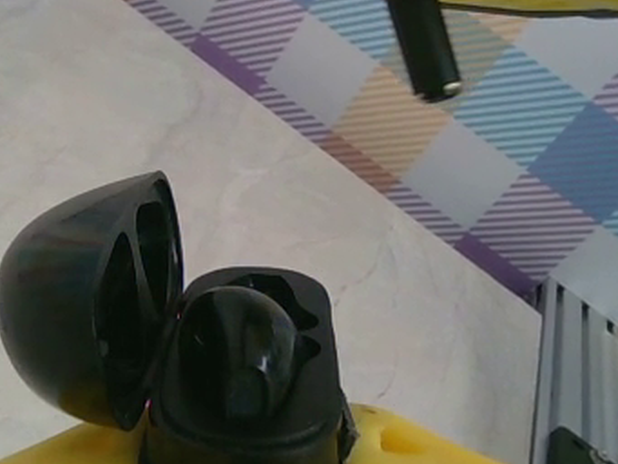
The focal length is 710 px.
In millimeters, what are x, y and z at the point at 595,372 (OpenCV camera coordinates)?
(251, 123, 663)

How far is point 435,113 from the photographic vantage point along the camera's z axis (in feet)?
2.333

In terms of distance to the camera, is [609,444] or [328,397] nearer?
[328,397]

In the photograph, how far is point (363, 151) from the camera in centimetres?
75.4

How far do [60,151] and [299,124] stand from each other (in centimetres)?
33.4

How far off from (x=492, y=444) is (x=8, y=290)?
0.492m

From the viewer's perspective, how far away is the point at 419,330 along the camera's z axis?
0.562 m

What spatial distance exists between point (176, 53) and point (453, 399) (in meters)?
0.390

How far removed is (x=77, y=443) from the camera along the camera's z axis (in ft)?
0.248

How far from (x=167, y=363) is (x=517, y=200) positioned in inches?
27.10

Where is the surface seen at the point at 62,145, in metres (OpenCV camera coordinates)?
(-0.172, -0.060, 0.481)

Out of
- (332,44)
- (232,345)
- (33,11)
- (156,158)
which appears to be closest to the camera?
(232,345)

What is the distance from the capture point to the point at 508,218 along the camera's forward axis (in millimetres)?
736

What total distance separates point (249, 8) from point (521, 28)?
266 mm

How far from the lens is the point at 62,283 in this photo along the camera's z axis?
2.64 inches

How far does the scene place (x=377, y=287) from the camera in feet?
1.878

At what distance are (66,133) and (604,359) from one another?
0.519 m

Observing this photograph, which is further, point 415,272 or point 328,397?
point 415,272

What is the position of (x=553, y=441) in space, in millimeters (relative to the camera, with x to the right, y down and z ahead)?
(177, 152, 547)

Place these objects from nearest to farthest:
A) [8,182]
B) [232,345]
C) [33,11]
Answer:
[232,345] → [8,182] → [33,11]

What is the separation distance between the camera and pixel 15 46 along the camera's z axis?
0.530 metres

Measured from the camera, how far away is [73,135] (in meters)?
0.495

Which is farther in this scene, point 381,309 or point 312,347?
point 381,309
